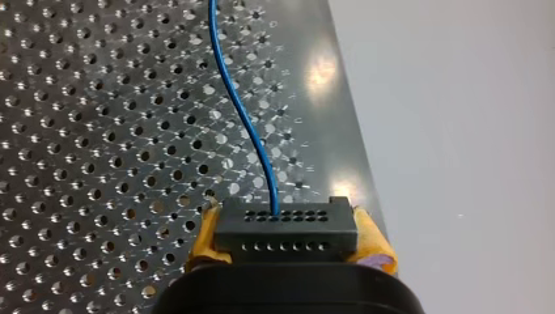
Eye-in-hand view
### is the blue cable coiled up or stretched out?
It's stretched out, with just a gentle curve.

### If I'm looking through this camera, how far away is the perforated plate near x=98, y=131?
Close to 11.6 inches.

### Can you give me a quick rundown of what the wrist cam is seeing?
The camera looks at a shiny metal sheet full of holes, with a plain pale surface to the right. A blue cable comes down from the top to a dark grey block with small holes at the bottom, with yellowish pieces on either side of it. A black rounded part sits at the bottom edge.

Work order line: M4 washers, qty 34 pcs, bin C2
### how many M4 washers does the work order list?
It lists 34 pcs.

